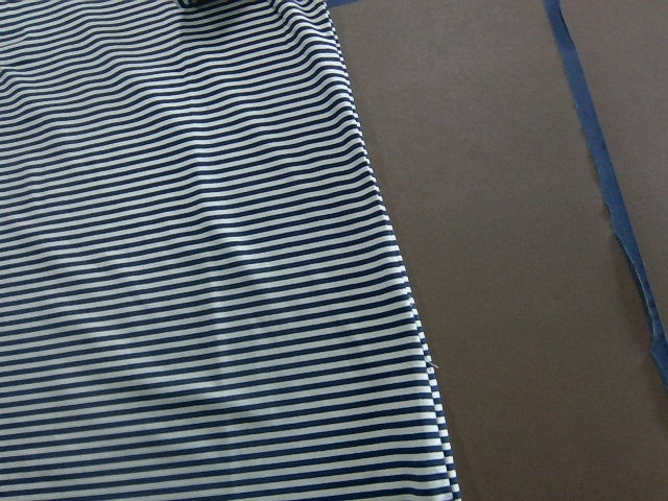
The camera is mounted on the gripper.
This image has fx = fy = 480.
The 3D distance between the surface at (x=436, y=353) and the surface at (x=343, y=414) comes to 2.4 inches.
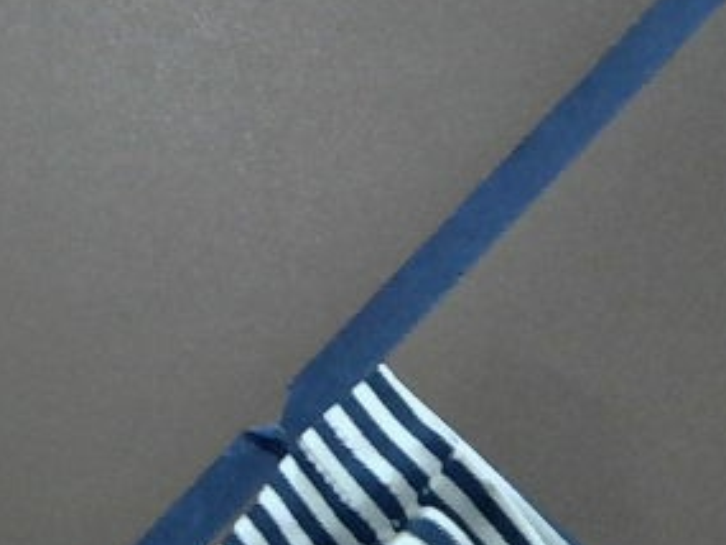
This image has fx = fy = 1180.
The 3D distance between the surface at (x=174, y=128) and the surface at (x=556, y=454) comes to 4.0 inches.
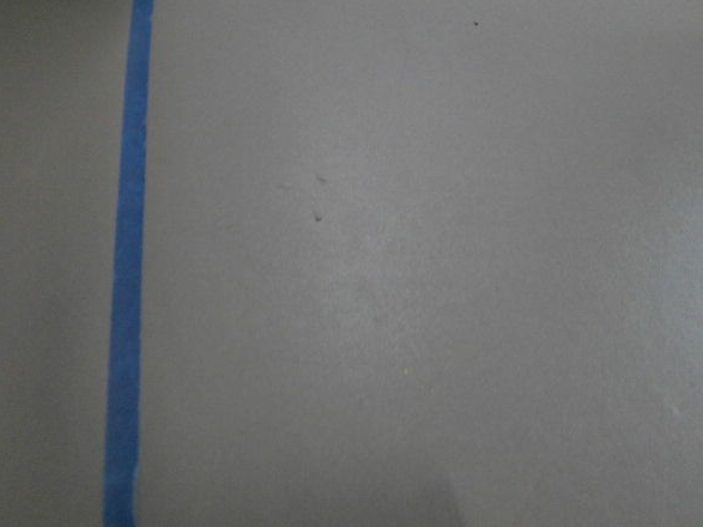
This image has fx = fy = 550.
The 3D distance between the surface at (x=571, y=453) and the surface at (x=490, y=518) comes to 1.6 inches.
